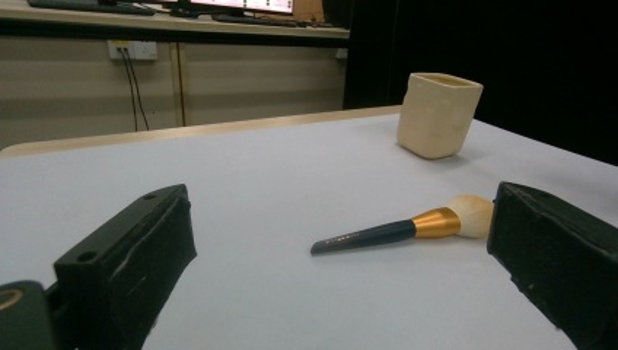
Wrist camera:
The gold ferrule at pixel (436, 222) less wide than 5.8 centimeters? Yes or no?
Yes.

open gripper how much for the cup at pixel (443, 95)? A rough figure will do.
10 centimeters.

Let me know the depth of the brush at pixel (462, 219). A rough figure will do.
29 centimeters.

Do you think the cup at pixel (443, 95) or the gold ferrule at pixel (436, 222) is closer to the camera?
The gold ferrule.

